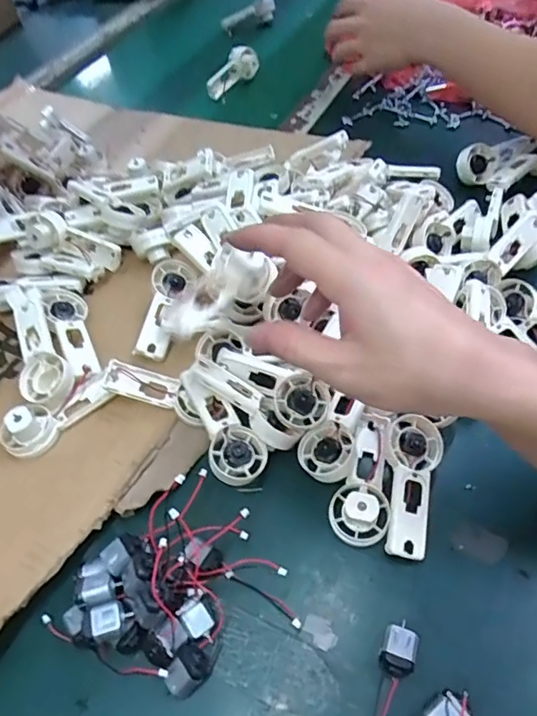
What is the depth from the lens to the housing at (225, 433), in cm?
37.4
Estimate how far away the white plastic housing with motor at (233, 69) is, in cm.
71.3
